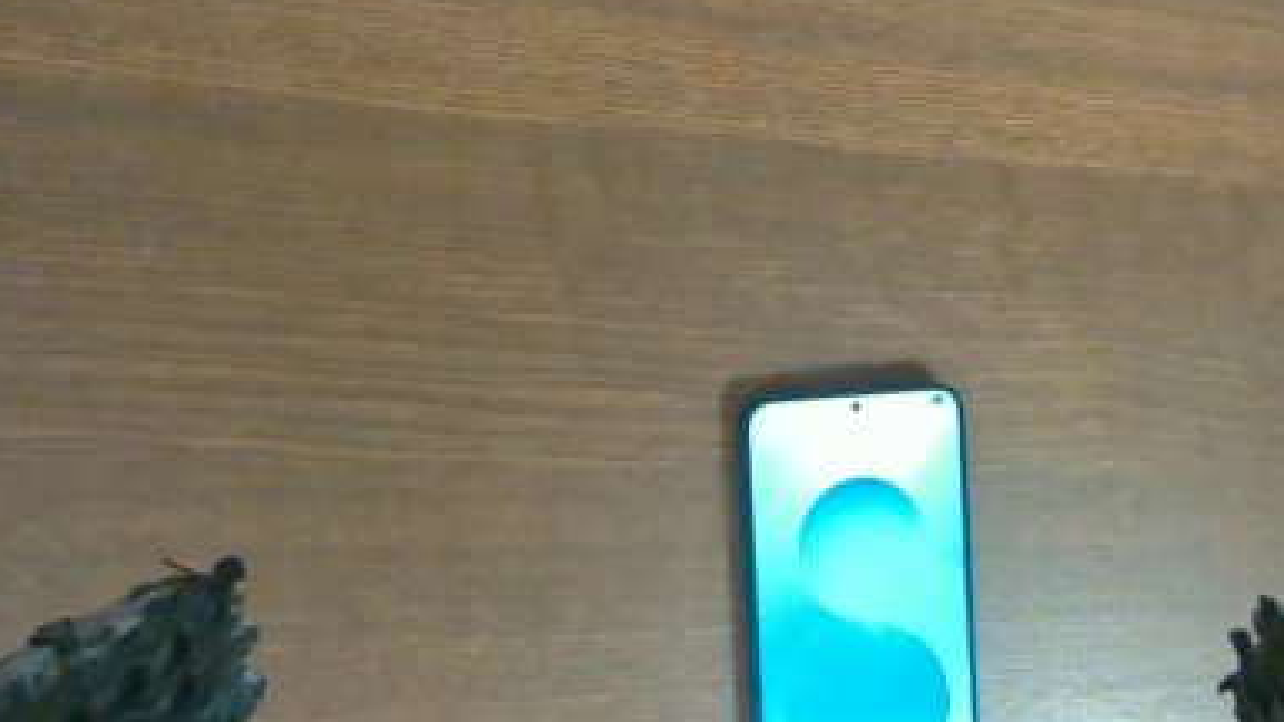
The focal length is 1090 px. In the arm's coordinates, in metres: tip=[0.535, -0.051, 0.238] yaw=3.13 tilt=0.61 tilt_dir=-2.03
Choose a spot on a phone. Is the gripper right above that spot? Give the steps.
Phone: pixel (861, 630)
Where the gripper would land: (525, 434)
Gap right in the image ≈ 0.107 m
Gap up in the image ≈ -0.062 m
Image right, in the arm's axes = (cos(yaw), sin(yaw)) = (cos(3.13), sin(3.13)) = (-1.000, 0.012)
Image up, in the arm's axes = (-sin(yaw), cos(yaw)) = (-0.012, -1.000)
Move = gap right * image right + gap up * image up = 0.107 * (-1.000, 0.012) + (-0.062) * (-0.012, -1.000) = (-0.106, 0.063) m
Goal = tip + move = (0.535, -0.051) + (-0.106, 0.063) = (0.429, 0.012) m
Distance to move = sqrt((-0.106)^2 + 0.063^2) = 0.123 m
Lined up (within 0.02 m)? 0.123 >= 0.02, so no
